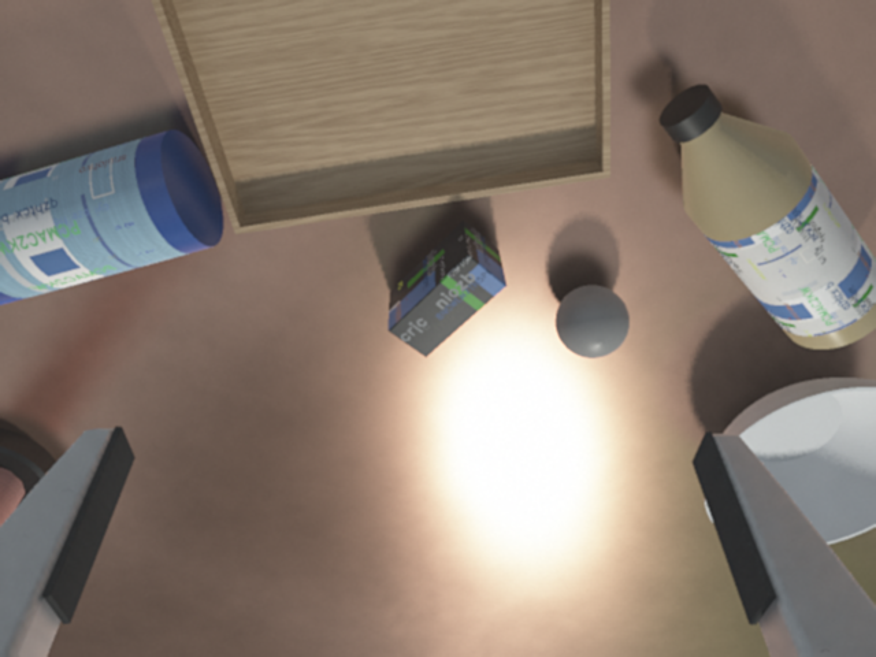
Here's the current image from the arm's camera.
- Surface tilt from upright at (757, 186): 60 degrees
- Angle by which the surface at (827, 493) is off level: 46 degrees
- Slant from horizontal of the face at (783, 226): 2 degrees
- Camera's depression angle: 55 degrees
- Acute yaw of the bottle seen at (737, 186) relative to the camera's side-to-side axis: 46 degrees
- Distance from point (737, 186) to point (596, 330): 5 inches
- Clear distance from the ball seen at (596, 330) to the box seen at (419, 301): 2 inches
